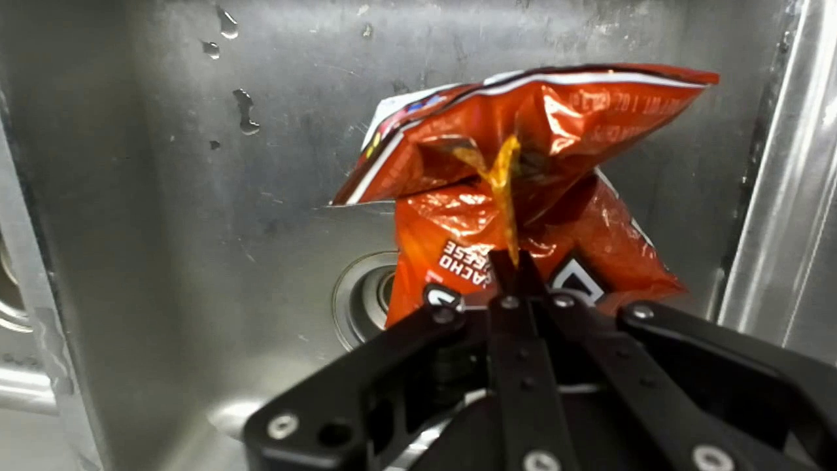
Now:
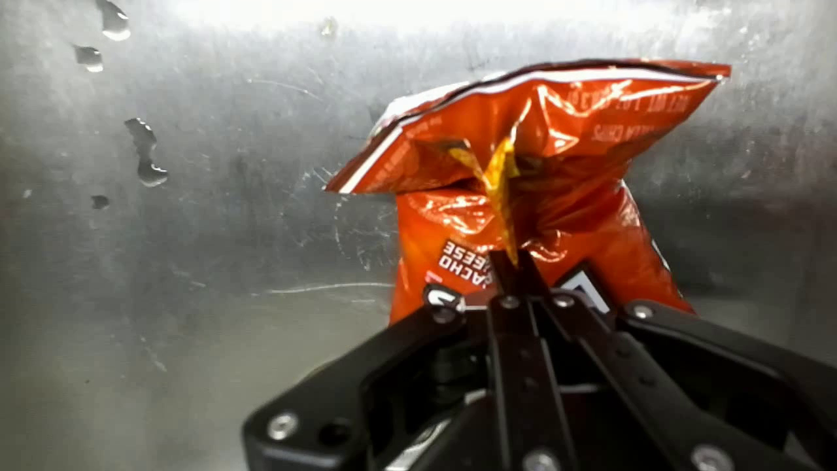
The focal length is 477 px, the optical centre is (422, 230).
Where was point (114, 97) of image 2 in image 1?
[226, 75]
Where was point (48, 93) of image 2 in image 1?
[183, 72]
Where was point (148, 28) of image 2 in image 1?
[250, 30]
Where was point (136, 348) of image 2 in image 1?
[235, 246]
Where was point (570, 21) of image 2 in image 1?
[520, 29]
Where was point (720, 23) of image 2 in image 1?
[613, 31]
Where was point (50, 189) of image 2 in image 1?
[182, 136]
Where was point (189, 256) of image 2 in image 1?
[272, 182]
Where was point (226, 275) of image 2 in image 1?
[296, 195]
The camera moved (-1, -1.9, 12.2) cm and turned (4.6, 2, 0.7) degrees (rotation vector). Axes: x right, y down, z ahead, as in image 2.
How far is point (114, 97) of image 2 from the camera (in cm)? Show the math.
In image 1: (226, 75)
Lens distortion: small
Without the rotation = (226, 75) rotated by (-4.6, -2, -0.7) degrees = (209, 117)
Parallax in x = 209 - 114 = 95 px
Pixels from centre = 209 - 422 = -213 px
Depth = (focal length * move right - pixels from centre * move ahead) / parallax = (477 * (-1) - (-213) * 12.2) / 95 = (-477 - (-2598.6)) / 95 = 2121.6 / 95 = 22.3 cm
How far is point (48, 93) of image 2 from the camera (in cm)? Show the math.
In image 1: (183, 72)
Lens distortion: small
Without the rotation = (183, 72) rotated by (-4.6, -2, -0.7) degrees = (166, 114)
Parallax in x = 166 - 48 = 118 px
Pixels from centre = 166 - 422 = -256 px
Depth = (focal length * move right - pixels from centre * move ahead) / parallax = (477 * (-1) - (-256) * 12.2) / 118 = (-477 - (-3123.2)) / 118 = 2646.2 / 118 = 22.4 cm
